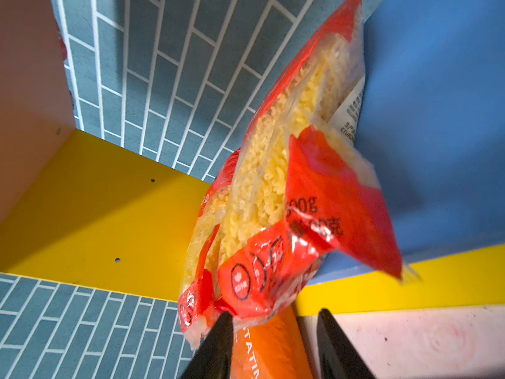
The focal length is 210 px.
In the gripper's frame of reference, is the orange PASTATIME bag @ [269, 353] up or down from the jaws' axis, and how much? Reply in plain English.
The up/down offset of the orange PASTATIME bag @ [269, 353] from the tool axis, in the tool frame, is 21.7 centimetres down.
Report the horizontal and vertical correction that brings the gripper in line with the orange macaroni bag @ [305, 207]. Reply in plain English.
Lining up the fingers on the orange macaroni bag @ [305, 207] means moving them 1.4 centimetres right and 4.7 centimetres up.
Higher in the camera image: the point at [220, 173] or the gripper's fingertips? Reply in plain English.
In the camera image, the point at [220, 173] appears higher than the gripper's fingertips.
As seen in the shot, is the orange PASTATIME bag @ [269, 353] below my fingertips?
Yes.
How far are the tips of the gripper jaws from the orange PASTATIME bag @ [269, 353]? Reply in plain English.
Measured from the fingertips, the orange PASTATIME bag @ [269, 353] is 24.3 centimetres away.
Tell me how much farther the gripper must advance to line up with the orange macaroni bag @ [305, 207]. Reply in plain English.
Measured along the approach axis, the fingertips are short of the orange macaroni bag @ [305, 207] by 1.1 centimetres.
